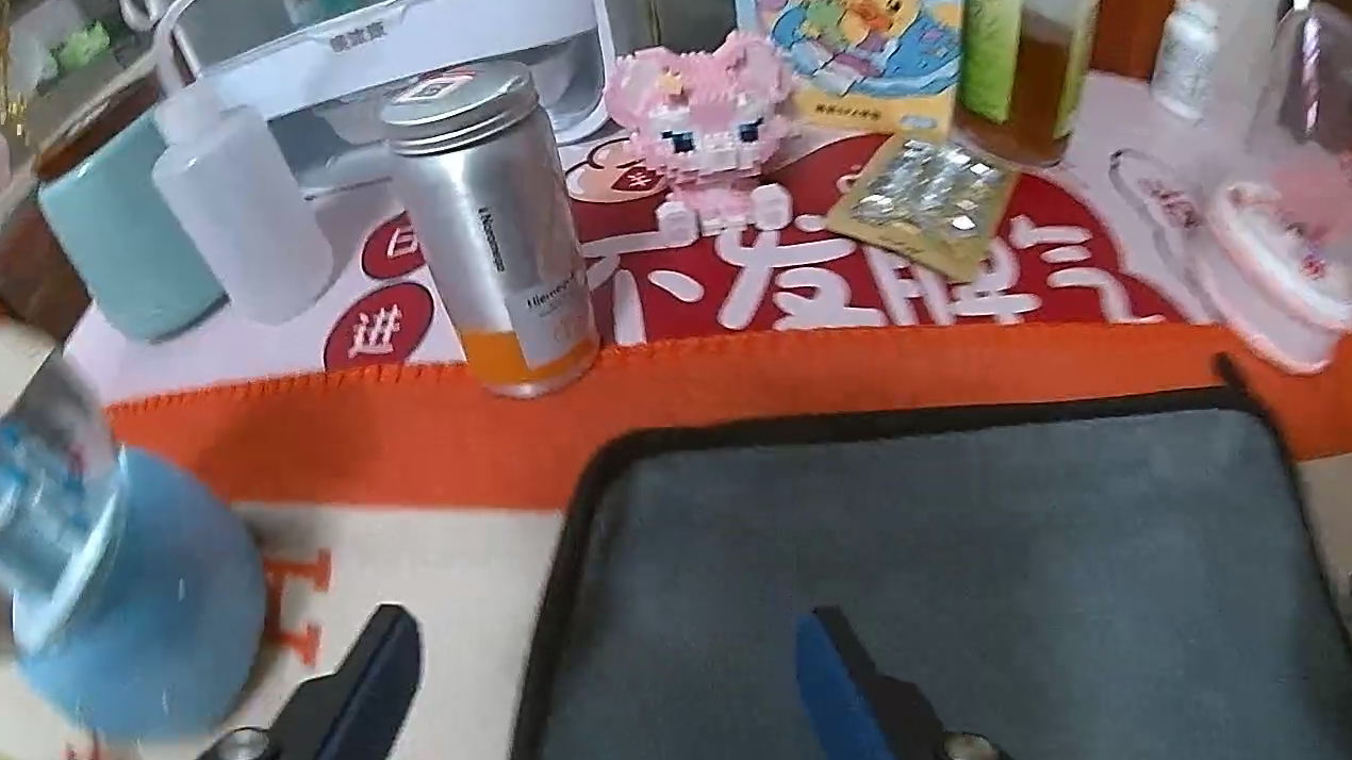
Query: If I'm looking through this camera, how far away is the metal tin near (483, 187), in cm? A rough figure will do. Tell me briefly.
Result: Relative to the camera, the metal tin near (483, 187) sits at a depth of 18 cm.
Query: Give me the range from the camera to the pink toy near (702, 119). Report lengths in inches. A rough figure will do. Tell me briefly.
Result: The camera is separated from the pink toy near (702, 119) by 9 in.
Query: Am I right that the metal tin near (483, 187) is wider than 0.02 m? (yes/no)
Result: Yes.
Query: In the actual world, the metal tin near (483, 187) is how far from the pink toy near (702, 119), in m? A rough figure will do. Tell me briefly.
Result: Between the metal tin near (483, 187) and the pink toy near (702, 119), the distance is 0.11 m.
